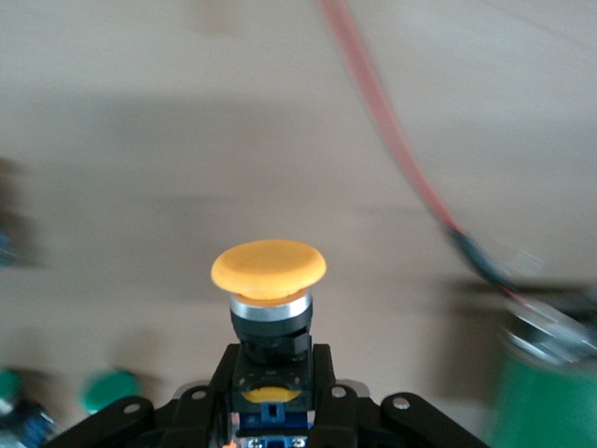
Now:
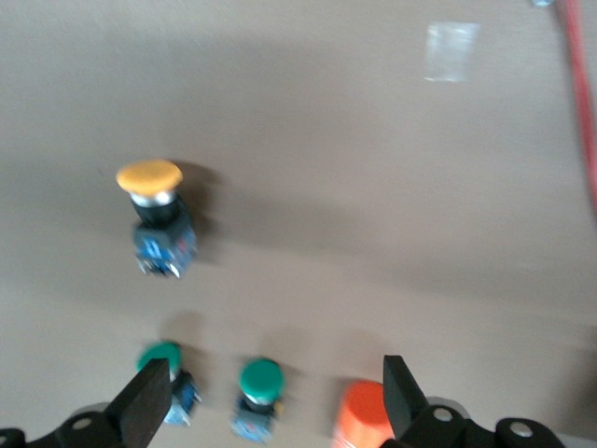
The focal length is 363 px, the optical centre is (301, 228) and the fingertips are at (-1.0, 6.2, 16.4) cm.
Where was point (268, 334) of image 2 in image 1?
[114, 341]
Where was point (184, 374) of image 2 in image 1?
[28, 405]
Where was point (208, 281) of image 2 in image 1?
[36, 289]
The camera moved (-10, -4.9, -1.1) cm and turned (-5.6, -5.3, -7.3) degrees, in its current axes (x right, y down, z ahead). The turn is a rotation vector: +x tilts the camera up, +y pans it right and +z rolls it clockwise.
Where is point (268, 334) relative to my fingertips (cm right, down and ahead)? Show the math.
Same point in image 1: (114, 341)
Lens distortion: small
Without the rotation = (114, 341) rotated by (5.6, 5.3, 7.3) degrees = (148, 278)
Shift in x = 148 - 268 = -120 px
Pixels from centre = 148 - 301 = -153 px
Depth = (focal length · move right - pixels from centre · move ahead) / shift = (363 · (-10) - (-153) · (-1.1)) / (-120) = (-3630 - 168.3) / (-120) = -3798.3 / (-120) = 31.7 cm
Right of the camera = (x - centre x) · depth / focal length = (268 - 301) · 31.7 / 363 = -2.9 cm
Down from the camera = (y - centre y) · depth / focal length = (334 - 228) · 31.7 / 363 = 9.3 cm
Offset = (right, down, depth) - fingertips = (-2.9, 9.3, 31.7) - (-1.0, 6.2, 16.4) = (-1.9, 3.1, 15.3) cm
Between the fingers? no
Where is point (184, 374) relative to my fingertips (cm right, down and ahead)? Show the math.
Same point in image 1: (28, 405)
Lens distortion: small
Without the rotation = (28, 405) rotated by (5.6, 5.3, 7.3) degrees = (70, 324)
Shift in x = 70 - 184 = -114 px
Pixels from centre = 70 - 301 = -231 px
Depth = (focal length · move right - pixels from centre · move ahead) / shift = (363 · (-10) - (-231) · (-1.1)) / (-114) = (-3630 - 254.1) / (-114) = -3884.1 / (-114) = 34.1 cm
Right of the camera ≈ -11.1 cm
Down from the camera ≈ 13.9 cm
Offset = (right, down, depth) - fingertips = (-11.1, 13.9, 34.1) - (-1.0, 6.2, 16.4) = (-10.1, 7.7, 17.7) cm
Between the fingers? no
